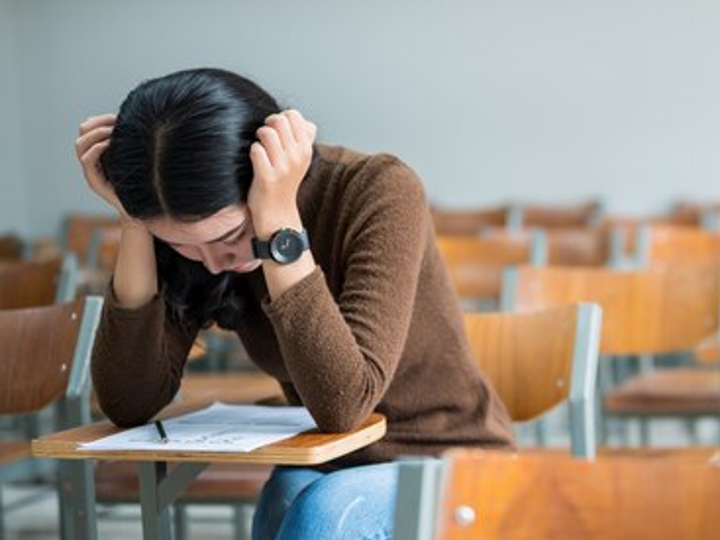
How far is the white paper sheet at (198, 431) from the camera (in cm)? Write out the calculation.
Edge pixels: (80, 447), (316, 425)
Physical size: about 26.9 cm
Size in the image = sqrt((316 - 80)^2 + (447 - 425)^2) = 237 px
Focal length: about 2540 px
Distance = focal length * physical size / size in the image = 2540 * 26.9 / 237 = 288.3 cm
